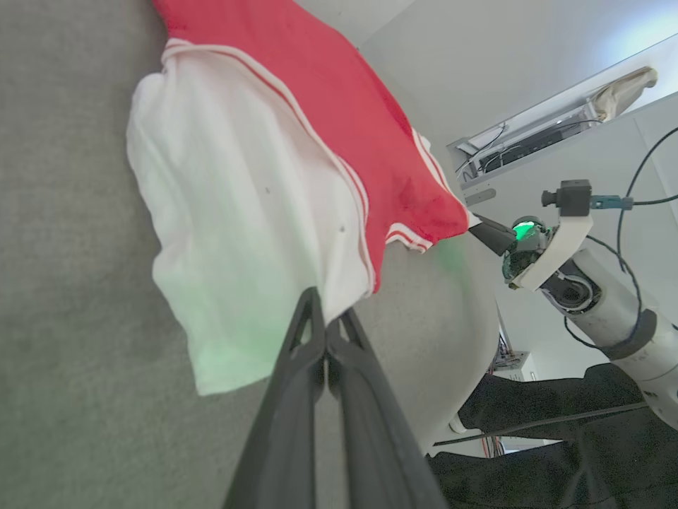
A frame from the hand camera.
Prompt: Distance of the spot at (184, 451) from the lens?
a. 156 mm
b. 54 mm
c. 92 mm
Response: a

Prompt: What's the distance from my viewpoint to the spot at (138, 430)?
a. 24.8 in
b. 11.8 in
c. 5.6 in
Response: c

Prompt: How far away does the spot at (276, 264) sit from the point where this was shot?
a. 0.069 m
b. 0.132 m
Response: b

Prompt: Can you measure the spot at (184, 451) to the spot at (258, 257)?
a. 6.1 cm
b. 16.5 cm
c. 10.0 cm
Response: c

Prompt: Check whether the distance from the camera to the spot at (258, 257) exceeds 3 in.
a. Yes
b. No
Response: a

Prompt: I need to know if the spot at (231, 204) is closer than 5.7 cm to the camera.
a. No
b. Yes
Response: a

